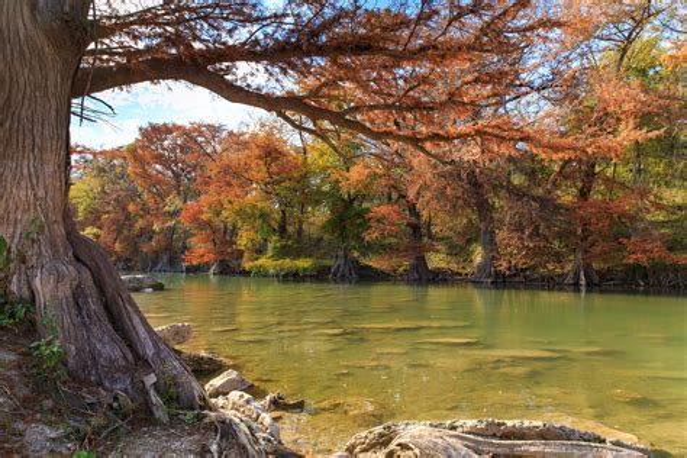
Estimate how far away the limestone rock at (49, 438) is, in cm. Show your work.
Opposite edges: (23, 442), (74, 442)
Physical span ≈ 24.6 cm
Span in pixels = 74 - 23 = 51 px
Focal length ≈ 500 px
Depth = focal length × physical span / span in pixels = 500 × 24.6 / 51 = 241.2 cm
